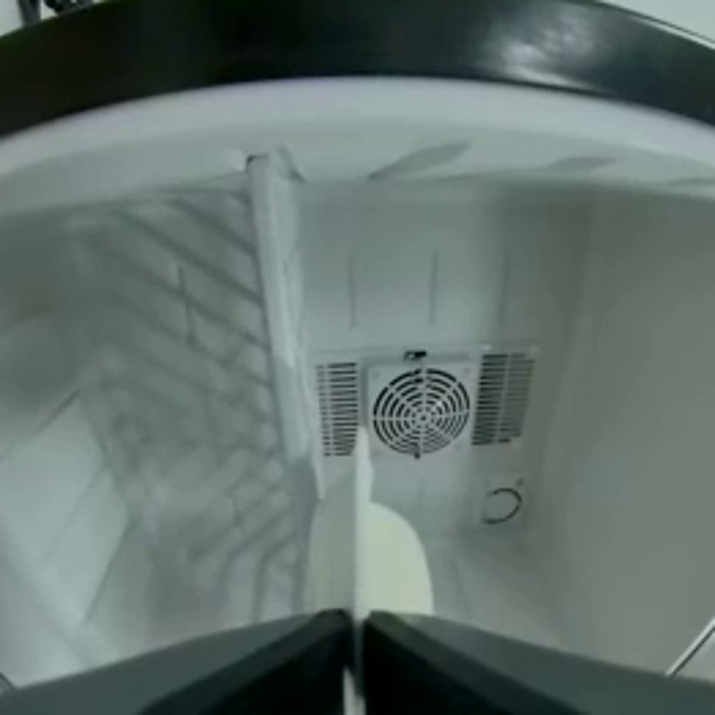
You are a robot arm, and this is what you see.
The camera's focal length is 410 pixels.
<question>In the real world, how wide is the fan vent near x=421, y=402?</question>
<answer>Looks like 3.1 in.</answer>
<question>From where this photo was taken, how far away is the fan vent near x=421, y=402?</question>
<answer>Depth: 12.6 in.</answer>
